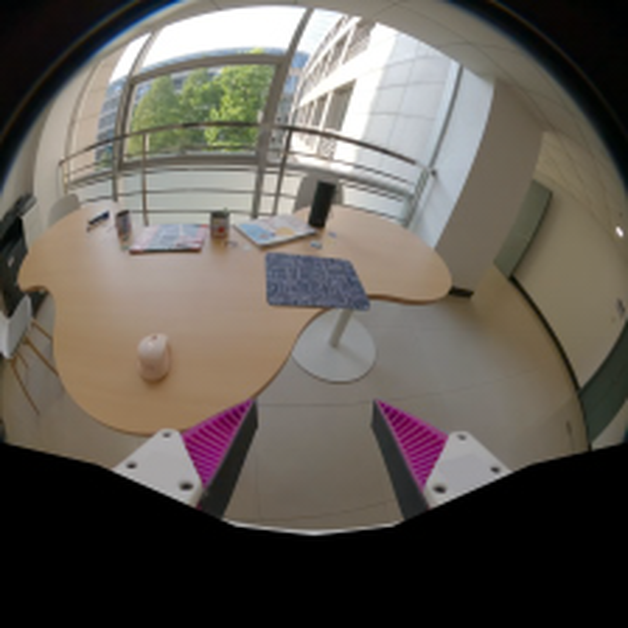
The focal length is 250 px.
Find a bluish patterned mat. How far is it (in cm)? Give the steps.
Location: (315, 281)
Opposite edges: (266, 278), (361, 284)
Size in the image = √((361 - 266)² + (284 - 278)²) = 95 px
Actual size ≈ 30.3 cm
Depth = focal length · actual size / size in the image = 250 · 30.3 / 95 = 79.7 cm
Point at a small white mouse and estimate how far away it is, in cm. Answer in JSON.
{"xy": [152, 354], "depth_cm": 39.6}
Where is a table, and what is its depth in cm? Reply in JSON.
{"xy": [169, 304], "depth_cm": 54.7}
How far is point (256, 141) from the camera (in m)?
1.64
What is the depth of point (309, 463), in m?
1.02
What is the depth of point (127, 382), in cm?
37.4
